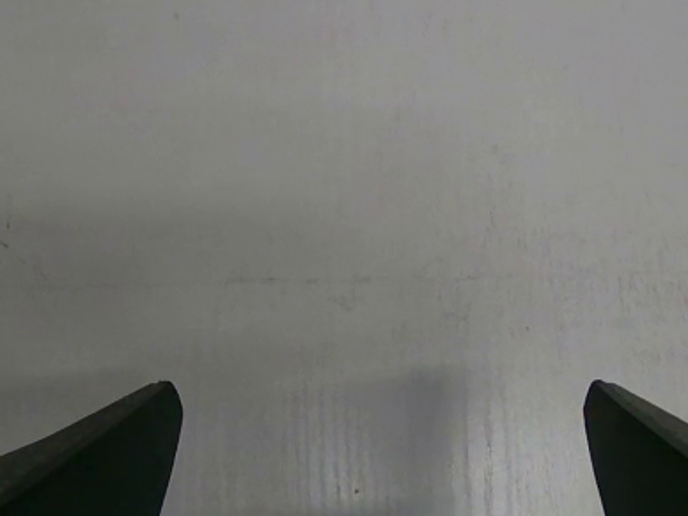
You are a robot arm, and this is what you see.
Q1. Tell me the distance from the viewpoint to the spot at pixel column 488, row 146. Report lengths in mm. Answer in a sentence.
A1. As far as I can tell, the spot at pixel column 488, row 146 is 210mm from the camera.

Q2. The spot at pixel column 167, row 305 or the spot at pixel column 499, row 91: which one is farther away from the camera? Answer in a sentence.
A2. Of the spot at pixel column 167, row 305 and the spot at pixel column 499, row 91, the one farther from the camera is the spot at pixel column 499, row 91.

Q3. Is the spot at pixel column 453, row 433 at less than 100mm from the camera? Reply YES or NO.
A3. NO.

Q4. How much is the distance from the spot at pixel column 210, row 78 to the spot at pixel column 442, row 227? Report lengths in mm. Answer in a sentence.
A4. Going straight from the spot at pixel column 210, row 78 to the spot at pixel column 442, row 227 covers 76mm.

